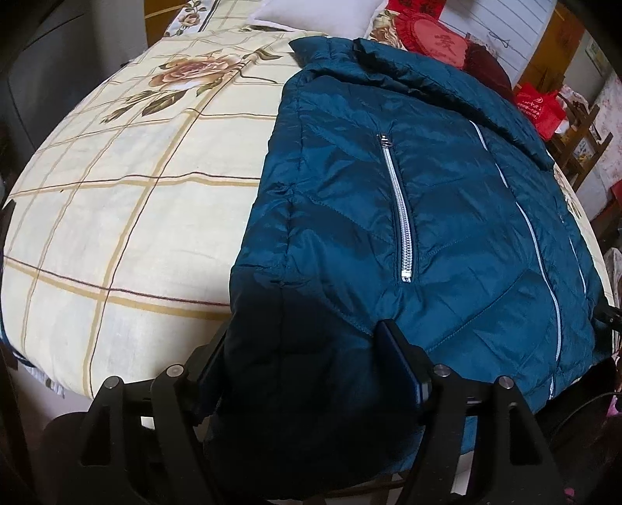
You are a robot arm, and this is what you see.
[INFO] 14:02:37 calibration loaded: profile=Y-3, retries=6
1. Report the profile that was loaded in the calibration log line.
Y-3
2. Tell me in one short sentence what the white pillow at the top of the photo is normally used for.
It is normally used for resting your head on while sleeping.
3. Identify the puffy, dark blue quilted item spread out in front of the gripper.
It is a padded jacket.
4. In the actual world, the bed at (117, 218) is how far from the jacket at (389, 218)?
It comes to 19.4 cm.
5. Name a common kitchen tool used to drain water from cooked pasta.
A colander
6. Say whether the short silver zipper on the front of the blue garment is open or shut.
Shut
